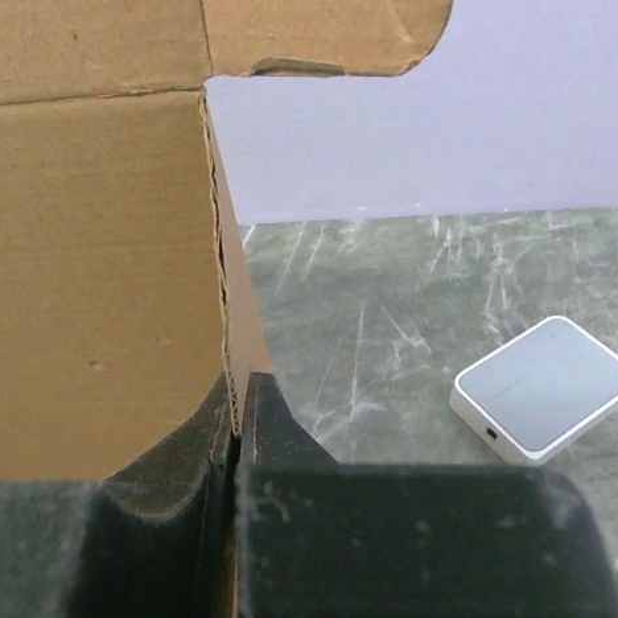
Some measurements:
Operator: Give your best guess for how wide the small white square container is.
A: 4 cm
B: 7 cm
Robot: B
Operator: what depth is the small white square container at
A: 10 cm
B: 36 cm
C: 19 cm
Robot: B
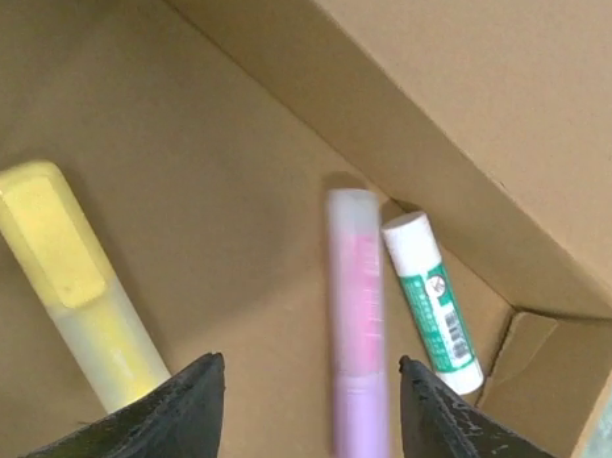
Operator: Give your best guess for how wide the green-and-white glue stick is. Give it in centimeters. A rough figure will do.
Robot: 2 cm.
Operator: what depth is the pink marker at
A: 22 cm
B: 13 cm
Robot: A
